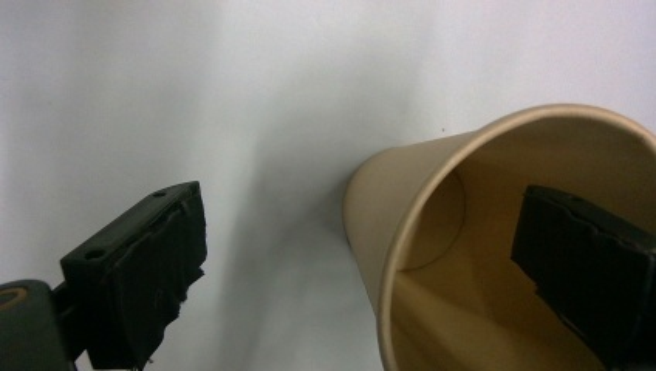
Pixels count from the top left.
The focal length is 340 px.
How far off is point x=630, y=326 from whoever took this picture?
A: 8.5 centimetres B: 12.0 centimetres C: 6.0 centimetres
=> C
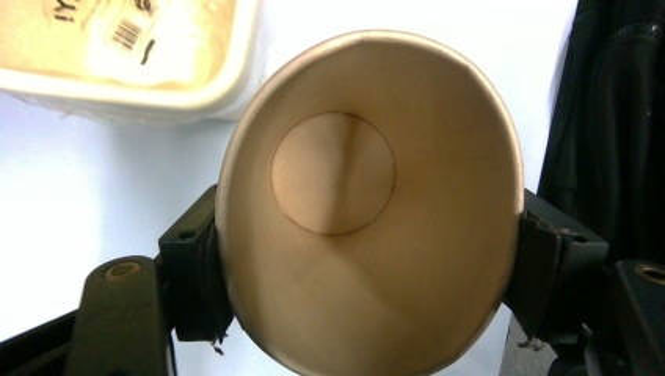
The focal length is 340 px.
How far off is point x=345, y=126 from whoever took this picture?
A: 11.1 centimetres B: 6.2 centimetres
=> A
